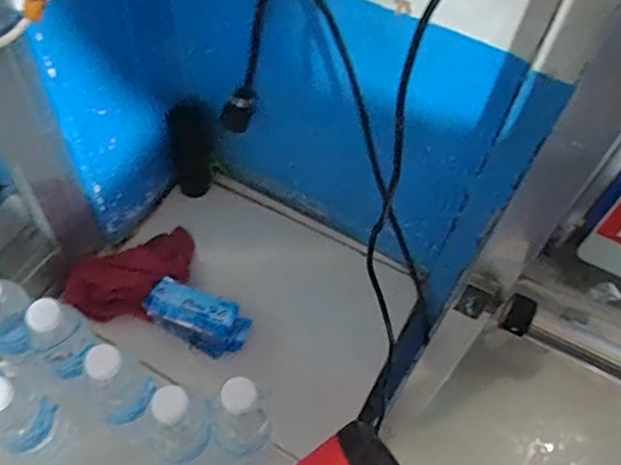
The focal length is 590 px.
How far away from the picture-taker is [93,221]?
76.2cm

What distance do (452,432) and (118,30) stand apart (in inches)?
53.90

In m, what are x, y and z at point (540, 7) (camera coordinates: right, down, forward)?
(0.187, -0.183, 0.478)

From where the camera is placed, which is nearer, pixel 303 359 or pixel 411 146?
pixel 411 146

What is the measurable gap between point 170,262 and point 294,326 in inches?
7.37

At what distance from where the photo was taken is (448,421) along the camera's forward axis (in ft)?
5.253

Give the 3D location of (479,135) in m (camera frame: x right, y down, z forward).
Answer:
(0.175, -0.101, 0.614)

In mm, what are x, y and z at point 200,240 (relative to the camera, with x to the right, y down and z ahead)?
(-157, 11, 837)

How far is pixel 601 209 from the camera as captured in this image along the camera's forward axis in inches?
62.75

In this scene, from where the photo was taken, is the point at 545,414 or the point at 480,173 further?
the point at 545,414

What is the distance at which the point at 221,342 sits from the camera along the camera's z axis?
723mm

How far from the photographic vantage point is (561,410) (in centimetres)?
152.9

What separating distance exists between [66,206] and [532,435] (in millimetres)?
1337

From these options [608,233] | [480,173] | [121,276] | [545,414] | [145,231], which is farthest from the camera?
[545,414]

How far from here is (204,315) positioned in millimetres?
727

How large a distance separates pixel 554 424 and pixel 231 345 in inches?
44.57

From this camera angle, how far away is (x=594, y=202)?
5.182 ft

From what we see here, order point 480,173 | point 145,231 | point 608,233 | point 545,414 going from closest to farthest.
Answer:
1. point 608,233
2. point 480,173
3. point 145,231
4. point 545,414

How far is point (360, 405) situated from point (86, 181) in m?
0.441

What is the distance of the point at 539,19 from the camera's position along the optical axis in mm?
483

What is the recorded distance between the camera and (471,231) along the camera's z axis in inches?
28.73

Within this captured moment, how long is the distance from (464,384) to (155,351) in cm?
102.6

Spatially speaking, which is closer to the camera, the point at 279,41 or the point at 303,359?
the point at 279,41
